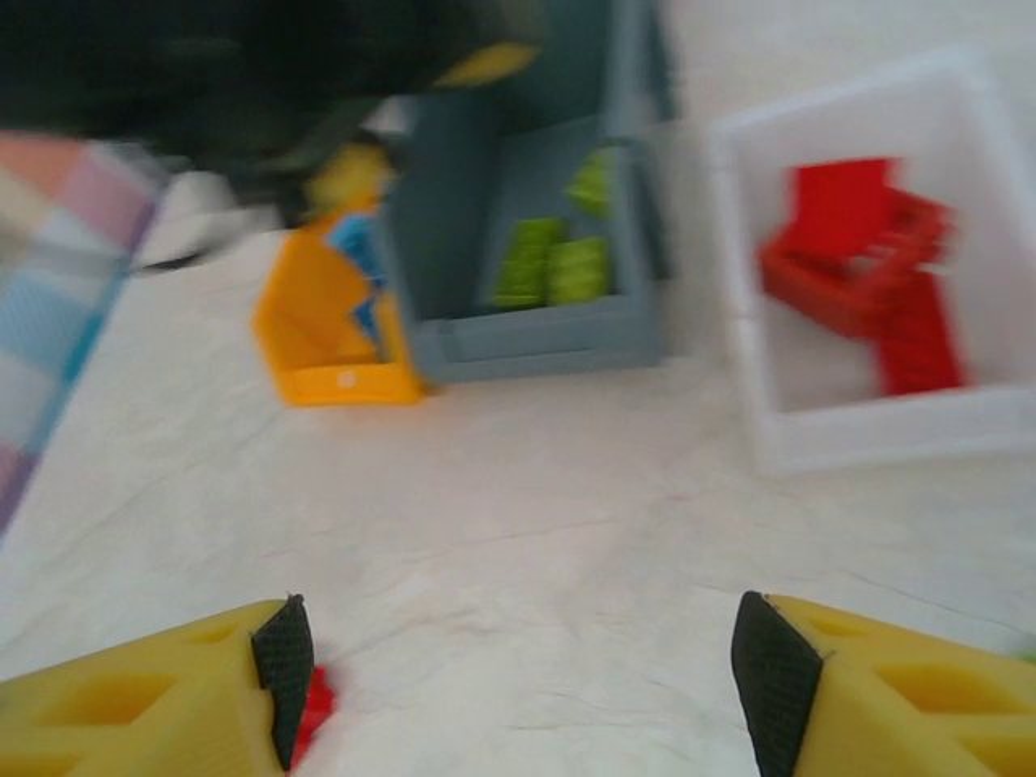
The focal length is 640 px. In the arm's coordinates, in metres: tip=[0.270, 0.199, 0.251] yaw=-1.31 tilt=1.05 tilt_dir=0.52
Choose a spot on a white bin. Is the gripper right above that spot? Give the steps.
White bin: at (842, 436)
Where the gripper would land: (740, 718)
Error right in the picture ≈ 0.067 m
Error up in the picture ≈ 0.106 m
Picture right, in the arm's axes = (cos(yaw), sin(yaw)) = (cos(-1.31), sin(-1.31)) = (0.258, -0.966)
Picture up, in the arm's axes = (-sin(yaw), cos(yaw)) = (0.966, 0.258)
Move = error right × picture right + error up × picture up = 0.067 × (0.258, -0.966) + 0.106 × (0.966, 0.258) = (0.120, -0.037) m
New position = tip + move = (0.270, 0.199) + (0.120, -0.037) = (0.390, 0.162) m
Length of the move = √(0.120² + (-0.037)²) = 0.126 m
Lined up (within 0.02 m)? 0.126 ≥ 0.02, so no
